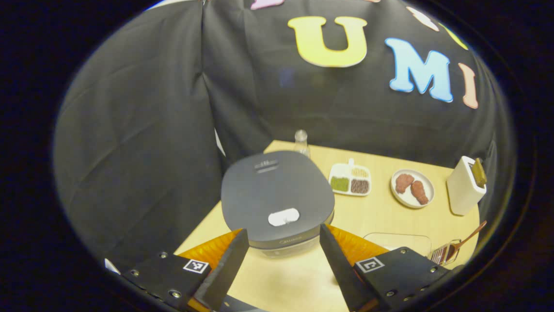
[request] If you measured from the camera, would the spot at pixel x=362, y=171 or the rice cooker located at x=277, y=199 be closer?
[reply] The rice cooker located at x=277, y=199 is nearer.
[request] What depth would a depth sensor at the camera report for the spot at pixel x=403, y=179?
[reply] The spot at pixel x=403, y=179 sits about 48.4 cm away.
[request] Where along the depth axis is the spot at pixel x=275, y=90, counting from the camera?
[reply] Looks like 69.2 cm.
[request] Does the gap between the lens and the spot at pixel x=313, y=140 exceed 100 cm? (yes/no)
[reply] no
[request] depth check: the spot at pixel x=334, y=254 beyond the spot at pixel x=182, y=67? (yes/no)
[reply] no
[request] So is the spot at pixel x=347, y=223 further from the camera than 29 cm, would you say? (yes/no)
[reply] yes
